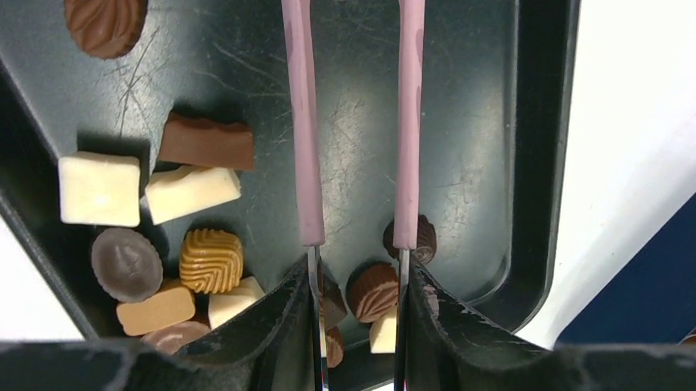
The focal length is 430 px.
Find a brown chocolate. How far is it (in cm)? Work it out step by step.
Position in the image: (204, 142)
Opposite edges: (163, 135), (253, 150)
Size in the image = √((253 - 163)² + (150 - 135)²) = 91 px
Real size ≈ 3.3 cm
Distance = focal length × real size / size in the image = 430 × 3.3 / 91 = 15.6 cm
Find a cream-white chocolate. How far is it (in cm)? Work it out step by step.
Position in the image: (98, 177)
Opposite edges: (98, 224), (99, 154)
Size in the image = √((99 - 98)² + (224 - 154)²) = 70 px
Real size ≈ 2.8 cm
Distance = focal length × real size / size in the image = 430 × 2.8 / 70 = 17.2 cm
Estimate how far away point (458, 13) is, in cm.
19.4
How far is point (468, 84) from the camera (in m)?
0.212
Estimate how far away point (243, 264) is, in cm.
21.9
